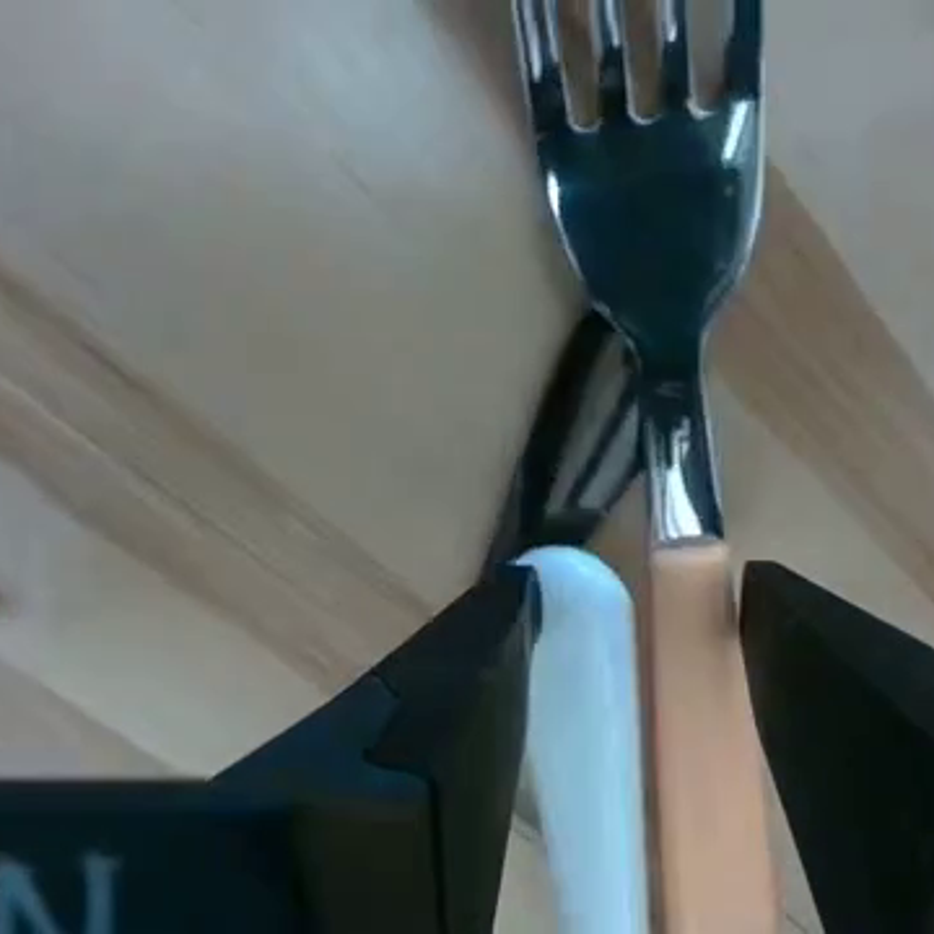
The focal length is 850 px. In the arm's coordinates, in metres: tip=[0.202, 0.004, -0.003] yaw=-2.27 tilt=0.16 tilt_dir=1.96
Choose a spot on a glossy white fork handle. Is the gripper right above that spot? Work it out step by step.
Glossy white fork handle: pixel (582, 704)
Going straight down, the gripper lands at: (656, 592)
Offset right in the picture ~ -0.009 m
Offset up in the picture ~ -0.017 m
Picture right, in the arm's axes = (cos(yaw), sin(yaw)) = (cos(-2.27), sin(-2.27)) = (-0.644, -0.765)
Picture up, in the arm's axes = (-sin(yaw), cos(yaw)) = (0.765, -0.644)
Move = offset right * picture right + offset up * picture up = -0.009 * (-0.644, -0.765) + (-0.017) * (0.765, -0.644) = (-0.007, 0.018) m
Goal = tip + move = (0.202, 0.004) + (-0.007, 0.018) = (0.195, 0.022) m
Distance to move = sqrt((-0.007)**2 + 0.018**2) = 0.019 m
Lined up (within 0.02 m)? 0.019 < 0.02, so yes
